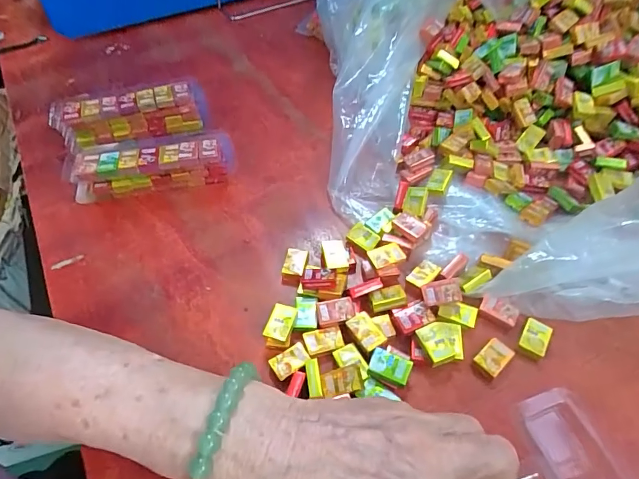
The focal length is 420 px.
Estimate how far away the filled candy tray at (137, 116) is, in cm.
42.3
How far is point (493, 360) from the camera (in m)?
0.28
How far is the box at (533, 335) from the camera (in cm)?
28.7
